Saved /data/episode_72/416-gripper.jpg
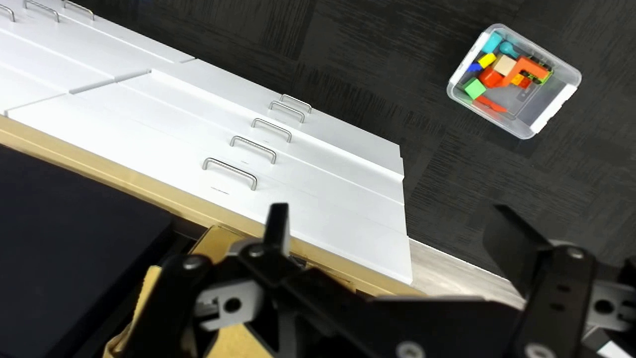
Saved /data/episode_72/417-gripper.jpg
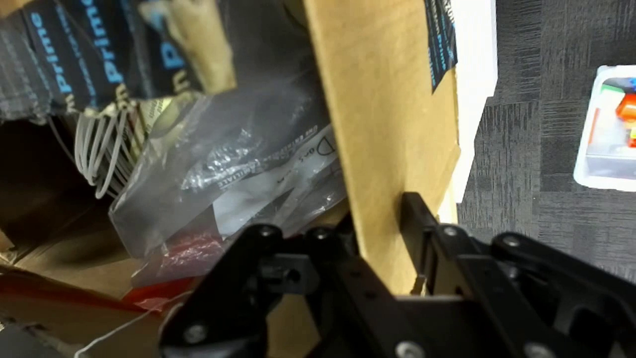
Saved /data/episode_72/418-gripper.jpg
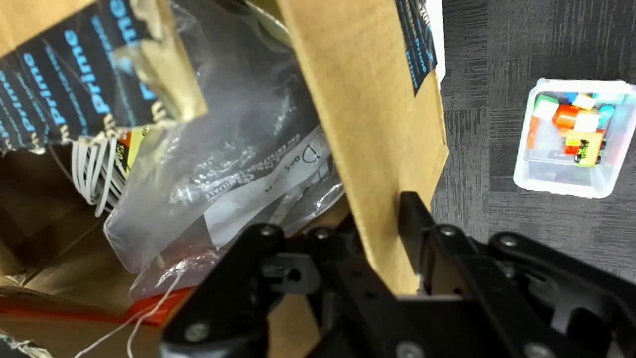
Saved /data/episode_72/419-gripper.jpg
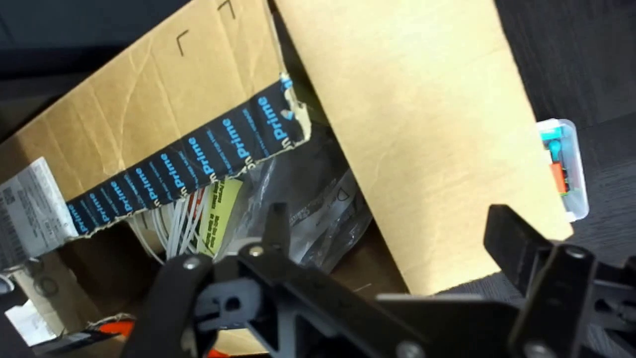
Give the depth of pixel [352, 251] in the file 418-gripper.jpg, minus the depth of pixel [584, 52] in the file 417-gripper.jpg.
-90.3 cm

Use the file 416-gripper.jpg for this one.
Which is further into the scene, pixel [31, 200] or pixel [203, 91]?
pixel [203, 91]

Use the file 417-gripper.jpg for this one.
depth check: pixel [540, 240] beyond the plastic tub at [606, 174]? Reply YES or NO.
YES

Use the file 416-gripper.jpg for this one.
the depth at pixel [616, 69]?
121.5 cm

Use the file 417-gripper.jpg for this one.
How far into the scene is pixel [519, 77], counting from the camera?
113.9 cm

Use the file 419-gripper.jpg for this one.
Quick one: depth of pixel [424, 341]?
7.2 cm

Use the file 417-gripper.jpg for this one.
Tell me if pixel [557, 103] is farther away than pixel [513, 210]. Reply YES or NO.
NO

